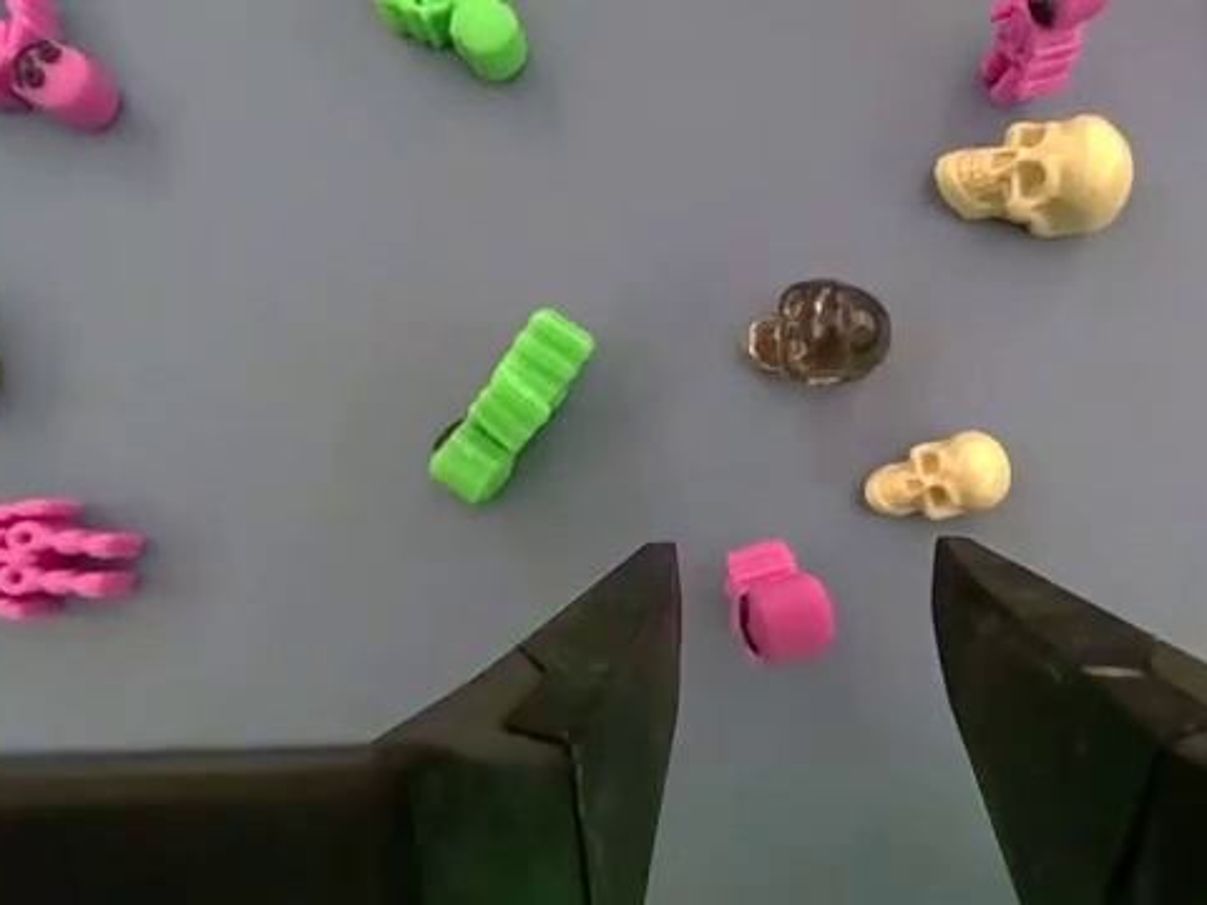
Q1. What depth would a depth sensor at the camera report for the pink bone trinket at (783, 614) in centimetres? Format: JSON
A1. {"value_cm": 11}

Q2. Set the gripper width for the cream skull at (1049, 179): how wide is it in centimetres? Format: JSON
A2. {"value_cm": 2}

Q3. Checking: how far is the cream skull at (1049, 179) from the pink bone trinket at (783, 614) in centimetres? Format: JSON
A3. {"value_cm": 9}

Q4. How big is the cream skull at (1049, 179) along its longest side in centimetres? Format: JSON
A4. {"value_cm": 3}

